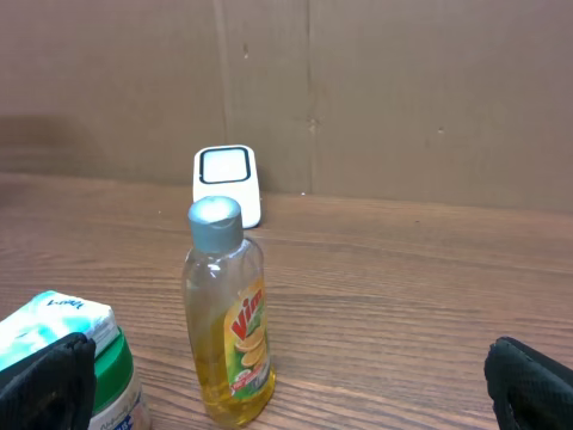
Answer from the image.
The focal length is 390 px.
Point [355, 137] is how far from the camera? No need to be exact.
Answer:
Estimated at 59 centimetres.
Point [43, 268] is how far from the camera? No need to be exact.
Answer:
Estimated at 49 centimetres.
Point [334, 392] is how far from the camera? No need to be exact.
Answer:
Estimated at 30 centimetres.
Point [279, 47] is how far from the camera? No need to be exact.
Answer:
Estimated at 57 centimetres.
Point [130, 145] is how far from the camera? No need to be exact.
Answer:
Estimated at 73 centimetres.
